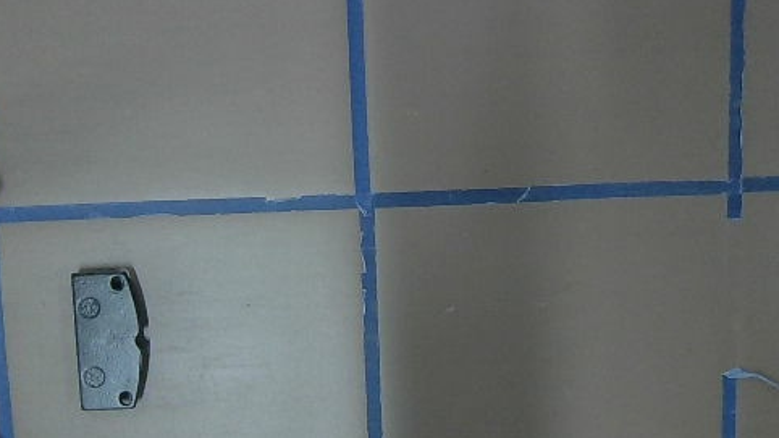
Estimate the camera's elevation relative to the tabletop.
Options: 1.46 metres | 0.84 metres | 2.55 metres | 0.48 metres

0.48 metres

